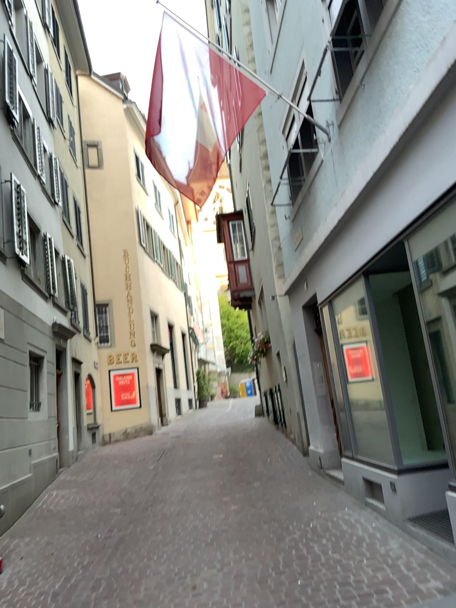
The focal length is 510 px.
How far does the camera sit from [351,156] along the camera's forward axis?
4648 mm

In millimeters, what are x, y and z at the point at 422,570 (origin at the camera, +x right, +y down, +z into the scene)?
(1356, 1874, 3566)

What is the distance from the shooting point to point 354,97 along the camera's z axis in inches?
185

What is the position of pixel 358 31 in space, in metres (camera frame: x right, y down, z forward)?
(1.07, -2.23, 4.20)

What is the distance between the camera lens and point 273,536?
15.5 feet

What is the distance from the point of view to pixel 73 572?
15.2ft

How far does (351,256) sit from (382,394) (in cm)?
134

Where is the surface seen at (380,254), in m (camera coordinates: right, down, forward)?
(1.26, -0.40, 4.23)

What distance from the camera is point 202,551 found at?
4652 millimetres

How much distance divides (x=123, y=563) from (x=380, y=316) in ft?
10.7

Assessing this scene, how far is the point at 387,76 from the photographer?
12.5 feet

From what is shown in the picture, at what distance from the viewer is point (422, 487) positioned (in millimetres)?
4445

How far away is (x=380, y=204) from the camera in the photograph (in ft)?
13.8

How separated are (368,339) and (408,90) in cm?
238

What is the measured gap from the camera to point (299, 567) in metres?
3.98
